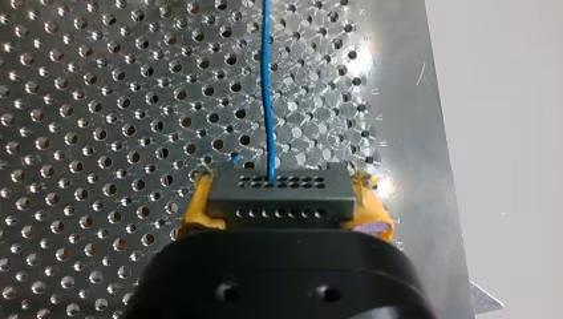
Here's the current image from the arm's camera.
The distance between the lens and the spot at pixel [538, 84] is 34.6cm.
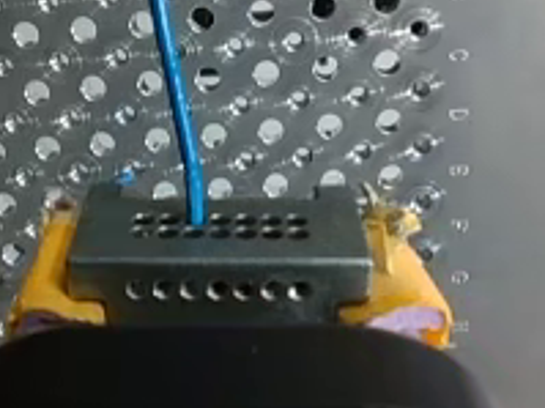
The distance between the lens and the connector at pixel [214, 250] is 11.6cm.
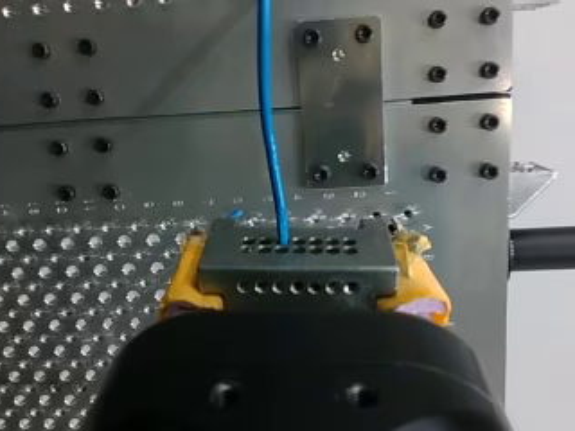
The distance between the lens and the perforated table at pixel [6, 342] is 39.9cm.
